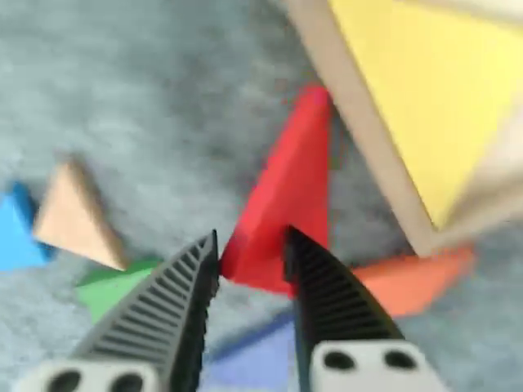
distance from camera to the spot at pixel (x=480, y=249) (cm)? About 15.5 centimeters
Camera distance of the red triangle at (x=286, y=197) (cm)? About 12.0 centimeters
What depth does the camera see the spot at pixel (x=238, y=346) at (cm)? About 16.9 centimeters
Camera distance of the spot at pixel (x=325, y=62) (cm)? About 10.8 centimeters
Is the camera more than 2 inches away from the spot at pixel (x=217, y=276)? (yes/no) Yes
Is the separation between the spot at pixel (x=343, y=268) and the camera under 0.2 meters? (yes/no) Yes
